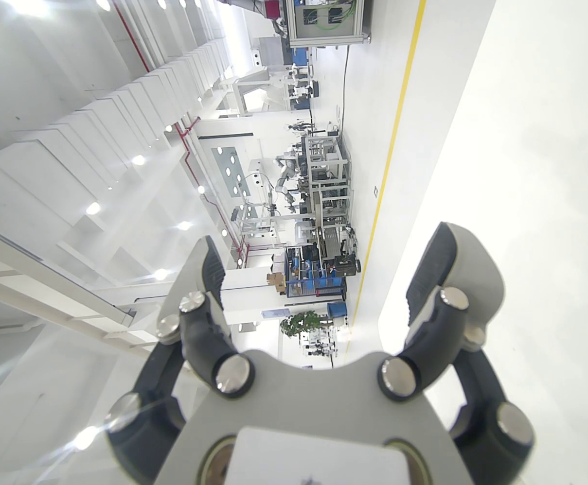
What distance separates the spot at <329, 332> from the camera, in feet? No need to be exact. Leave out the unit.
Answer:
21
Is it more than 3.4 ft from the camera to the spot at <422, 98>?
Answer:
Yes.
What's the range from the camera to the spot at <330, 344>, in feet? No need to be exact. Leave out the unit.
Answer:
22
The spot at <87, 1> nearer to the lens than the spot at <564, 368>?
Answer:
No.
